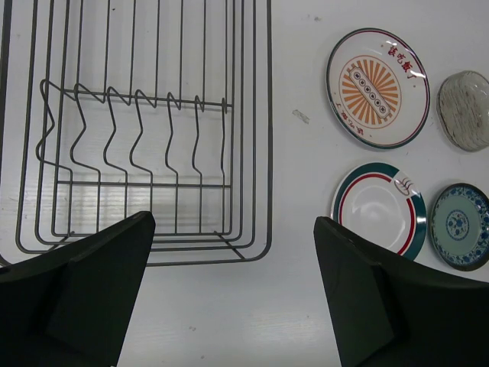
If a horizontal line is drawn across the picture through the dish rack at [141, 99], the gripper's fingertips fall below it.
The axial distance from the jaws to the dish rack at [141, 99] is 0.25 m.
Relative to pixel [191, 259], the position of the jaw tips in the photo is higher.
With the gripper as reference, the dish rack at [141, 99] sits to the left.
